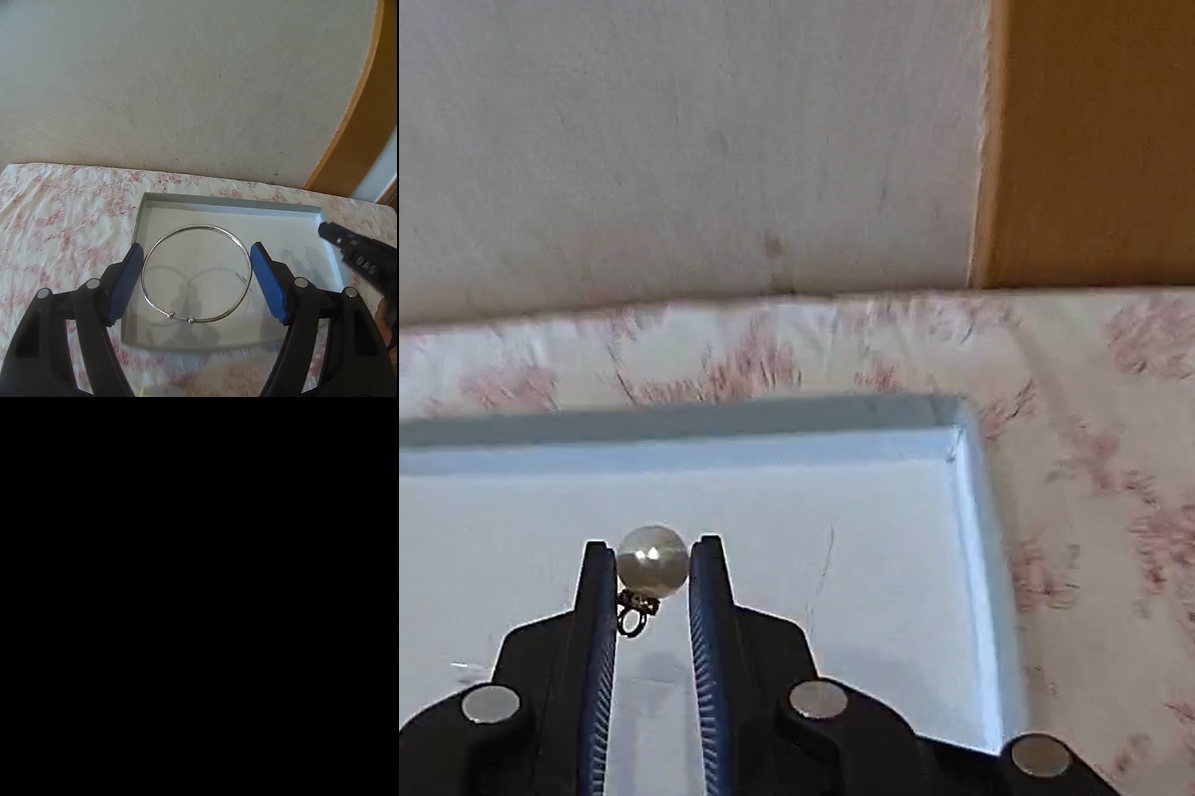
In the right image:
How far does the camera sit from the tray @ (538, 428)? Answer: 0.219 meters
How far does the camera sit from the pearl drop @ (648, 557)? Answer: 0.123 meters
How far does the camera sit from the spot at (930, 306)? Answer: 0.268 meters
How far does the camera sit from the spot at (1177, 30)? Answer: 0.198 meters
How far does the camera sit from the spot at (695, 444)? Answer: 0.222 meters
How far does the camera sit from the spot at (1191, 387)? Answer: 0.236 meters
